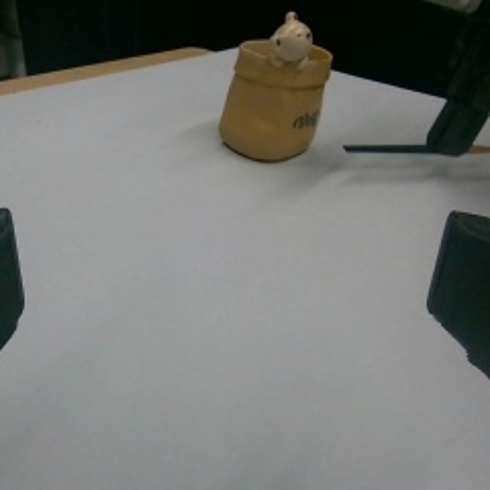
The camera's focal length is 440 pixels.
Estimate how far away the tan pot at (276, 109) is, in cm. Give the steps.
Actual span: about 7.0 cm
Edges: (234, 76), (320, 99)
Span in pixels = sqrt((320 - 234)^2 + (99 - 76)^2) = 89 px
Distance from the camera = focal length * actual span / span in pixels = 440 * 7.0 / 89 = 34.6 cm
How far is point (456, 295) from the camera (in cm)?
8.5
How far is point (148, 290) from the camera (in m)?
0.225
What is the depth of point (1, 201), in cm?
27.9
